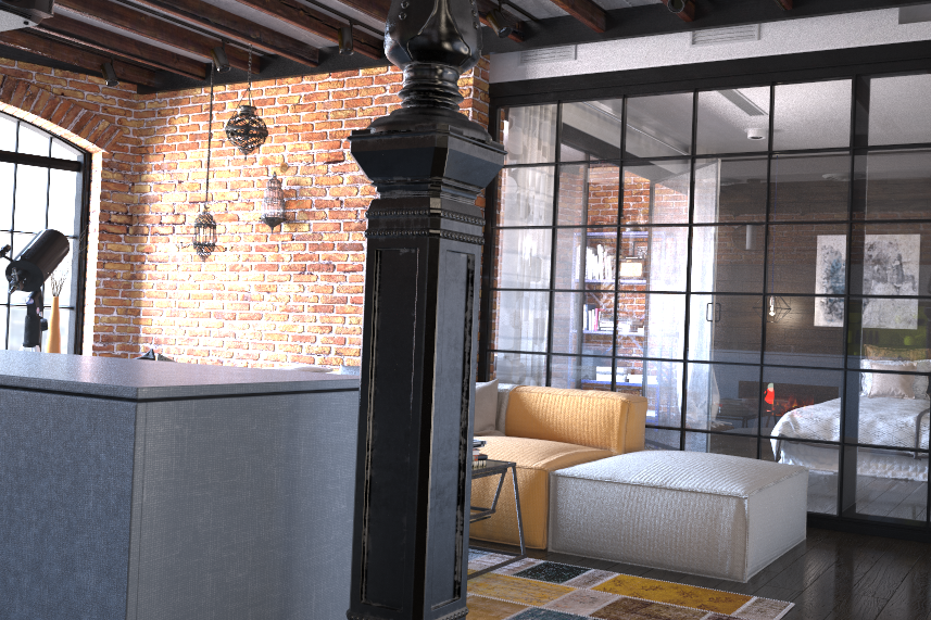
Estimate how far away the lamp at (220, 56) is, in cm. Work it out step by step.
Edge pixels: (215, 46), (224, 71)
Real size: about 17.2 cm
Size in the image = sqrt((224 - 215)^2 + (71 - 46)^2) = 27 px
Focal length: about 960 px
Depth = focal length * real size / size in the image = 960 * 17.2 / 27 = 611.6 cm
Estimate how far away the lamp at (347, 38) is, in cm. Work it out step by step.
Edge pixels: (349, 21), (349, 54)
Real size: about 19.3 cm
Size in the image = 54 - 21 = 33 px
Depth = focal length * real size / size in the image = 960 * 19.3 / 33 = 561.5 cm
